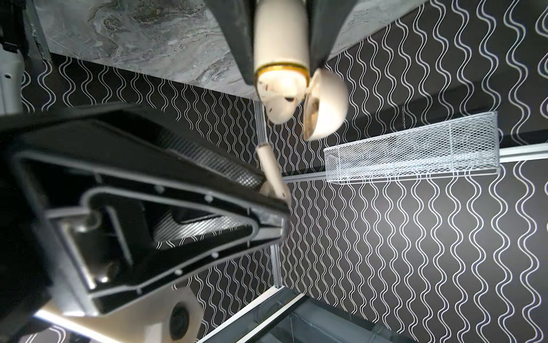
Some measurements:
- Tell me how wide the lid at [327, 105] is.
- 1.9 cm
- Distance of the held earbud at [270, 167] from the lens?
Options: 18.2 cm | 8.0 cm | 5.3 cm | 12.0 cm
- 8.0 cm
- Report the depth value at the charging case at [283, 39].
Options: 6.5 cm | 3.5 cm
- 6.5 cm
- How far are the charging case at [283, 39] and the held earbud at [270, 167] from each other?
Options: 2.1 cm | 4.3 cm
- 4.3 cm
